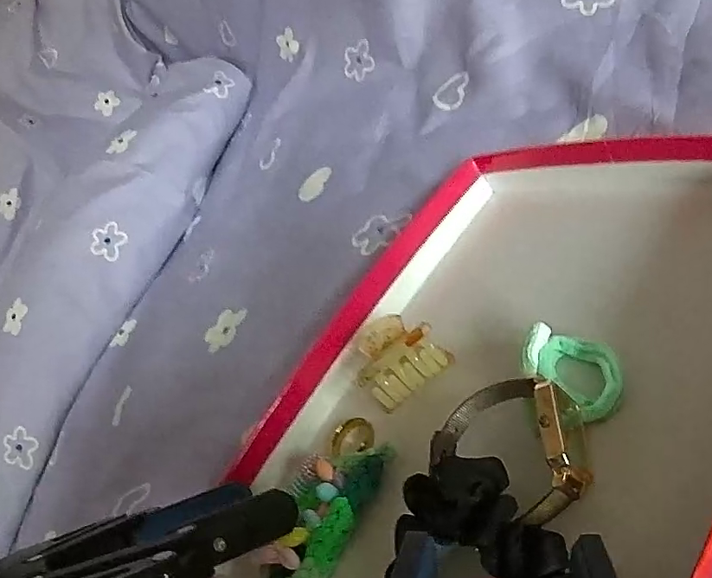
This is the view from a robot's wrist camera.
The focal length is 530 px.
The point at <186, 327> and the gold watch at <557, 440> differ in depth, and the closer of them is the gold watch at <557, 440>.
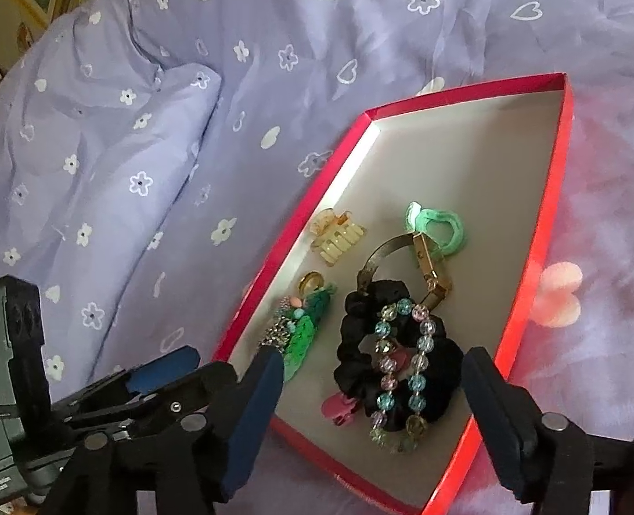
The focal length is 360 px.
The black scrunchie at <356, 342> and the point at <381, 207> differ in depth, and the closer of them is the black scrunchie at <356, 342>.
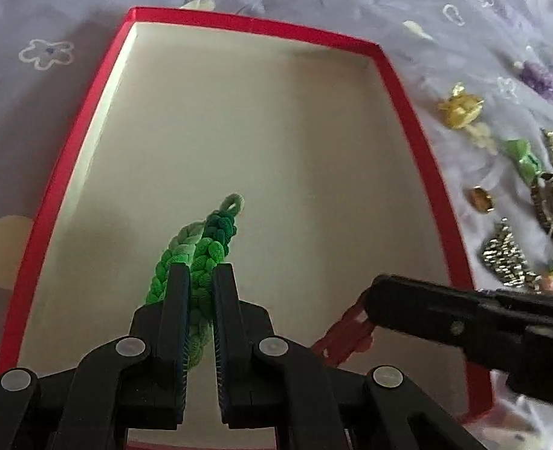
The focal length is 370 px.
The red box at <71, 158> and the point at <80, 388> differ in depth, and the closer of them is the point at <80, 388>.
